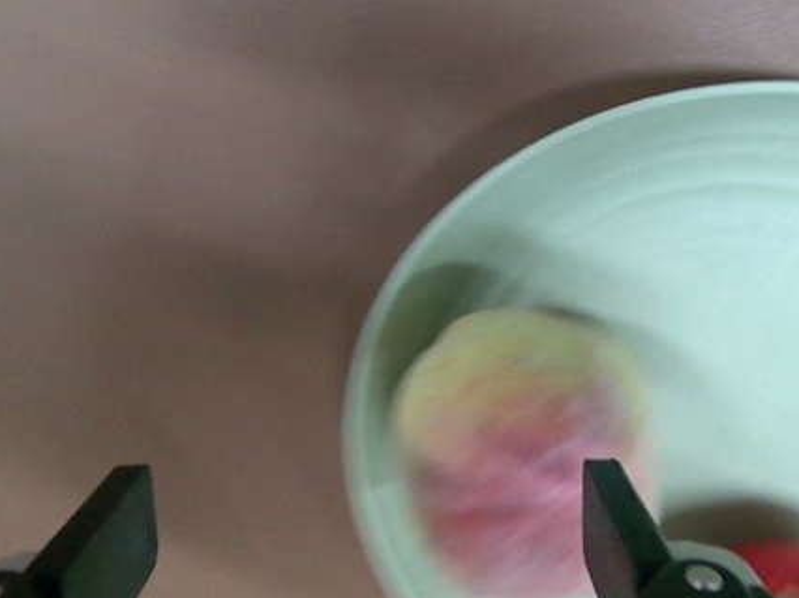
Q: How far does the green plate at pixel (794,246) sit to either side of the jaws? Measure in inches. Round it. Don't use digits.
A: five inches right
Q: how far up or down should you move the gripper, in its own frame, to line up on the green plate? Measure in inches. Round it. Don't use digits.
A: two inches up
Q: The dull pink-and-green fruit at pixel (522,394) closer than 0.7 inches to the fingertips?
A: no
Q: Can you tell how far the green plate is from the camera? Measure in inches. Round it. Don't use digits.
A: eight inches
